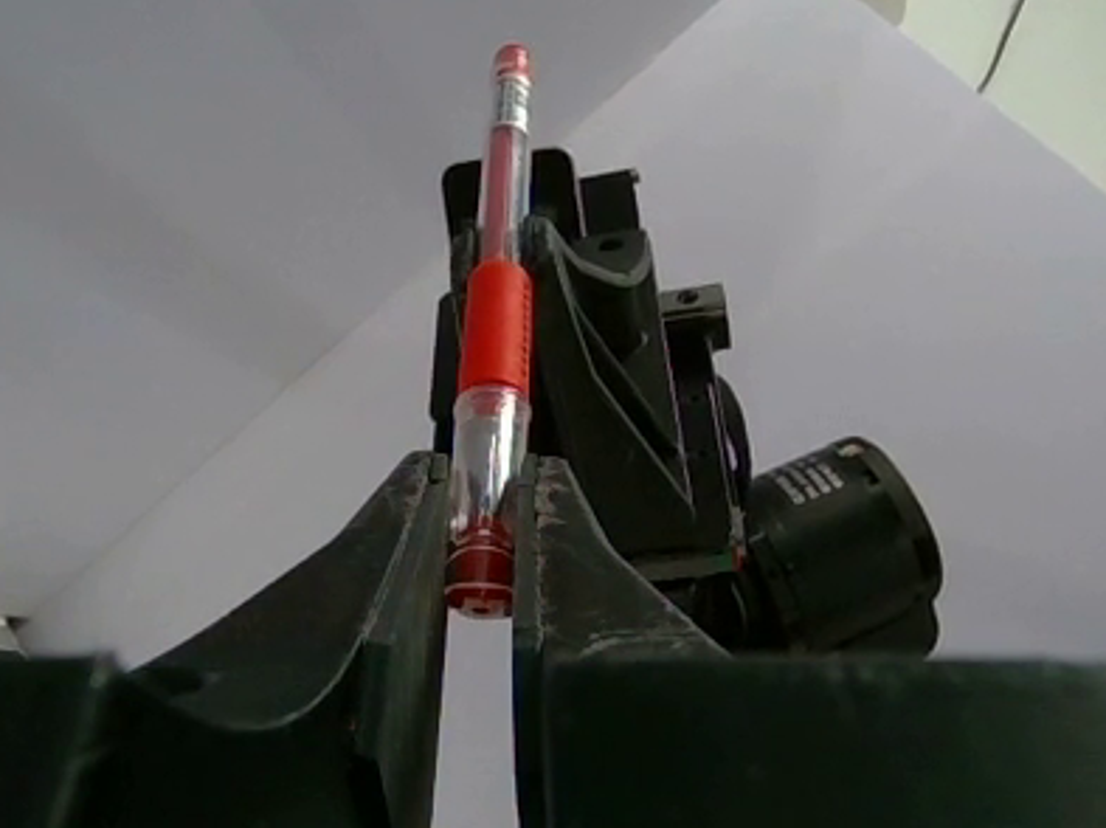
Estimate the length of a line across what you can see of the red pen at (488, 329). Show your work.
Real size ≈ 1.0 cm
Endpoints: (463, 328), (530, 333)
Apparent size = √((530 - 463)² + (333 - 328)²) = 67 px
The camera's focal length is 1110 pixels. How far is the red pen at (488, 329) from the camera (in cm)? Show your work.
Distance = focal length · real size / apparent size = 1110 · 1.0 / 67 = 16.6 cm
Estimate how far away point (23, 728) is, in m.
0.035
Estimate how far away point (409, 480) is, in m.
0.130
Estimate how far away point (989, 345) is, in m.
0.899
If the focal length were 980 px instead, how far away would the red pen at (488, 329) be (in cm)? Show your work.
Distance = focal length · real size / apparent size = 980 · 1.0 / 67 = 14.6 cm
